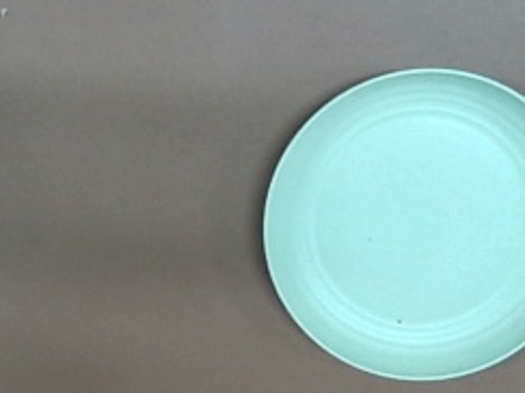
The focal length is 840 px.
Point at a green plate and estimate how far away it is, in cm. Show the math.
Pixel: (426, 201)
Endpoints: (426, 70), (426, 378)
Size in the image = 378 − 70 = 308 px
Physical size ≈ 22.5 cm
Depth = focal length × physical size / size in the image = 840 × 22.5 / 308 = 61.4 cm
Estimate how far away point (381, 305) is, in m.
0.618
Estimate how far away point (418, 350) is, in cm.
62.1
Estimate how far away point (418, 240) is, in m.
0.606
